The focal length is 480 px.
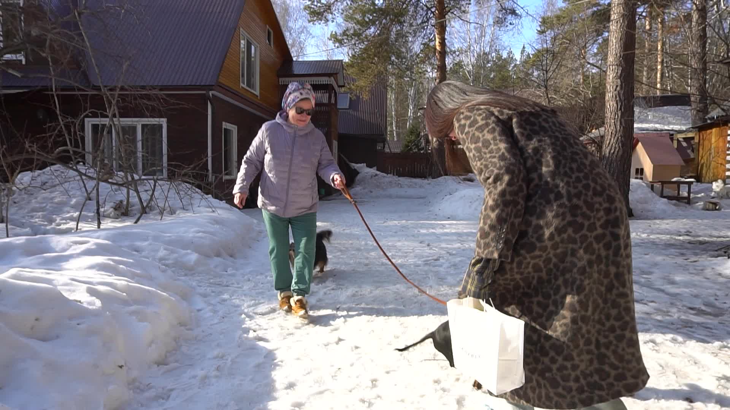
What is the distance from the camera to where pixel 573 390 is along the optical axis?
6.09 feet

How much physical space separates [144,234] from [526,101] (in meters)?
4.89

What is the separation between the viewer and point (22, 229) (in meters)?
8.19

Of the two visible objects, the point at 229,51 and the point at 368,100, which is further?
the point at 368,100

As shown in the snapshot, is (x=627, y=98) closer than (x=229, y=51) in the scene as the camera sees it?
Yes

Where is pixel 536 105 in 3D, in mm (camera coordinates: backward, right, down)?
(-2072, 734, -425)

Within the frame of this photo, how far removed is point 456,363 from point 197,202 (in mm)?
8560

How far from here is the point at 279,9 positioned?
3969cm

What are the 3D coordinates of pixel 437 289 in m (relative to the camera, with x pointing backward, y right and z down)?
(-5.07, 0.76, 0.88)

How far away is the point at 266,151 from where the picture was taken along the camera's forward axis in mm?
4074

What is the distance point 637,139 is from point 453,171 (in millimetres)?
17175

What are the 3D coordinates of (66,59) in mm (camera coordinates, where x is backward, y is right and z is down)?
(-7309, -4506, -2206)

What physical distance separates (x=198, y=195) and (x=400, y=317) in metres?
7.31

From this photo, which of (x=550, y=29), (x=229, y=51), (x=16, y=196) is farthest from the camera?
(x=550, y=29)

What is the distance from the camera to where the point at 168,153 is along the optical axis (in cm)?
1245

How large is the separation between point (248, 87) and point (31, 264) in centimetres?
1274

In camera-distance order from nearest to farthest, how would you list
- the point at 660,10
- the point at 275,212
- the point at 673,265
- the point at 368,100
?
the point at 275,212
the point at 673,265
the point at 660,10
the point at 368,100

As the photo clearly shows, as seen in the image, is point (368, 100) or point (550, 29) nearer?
point (550, 29)

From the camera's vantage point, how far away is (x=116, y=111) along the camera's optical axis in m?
7.66

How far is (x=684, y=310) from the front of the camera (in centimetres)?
431

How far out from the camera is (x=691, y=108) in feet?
67.5

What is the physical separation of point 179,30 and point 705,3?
12.3 metres

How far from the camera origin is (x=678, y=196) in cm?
1429
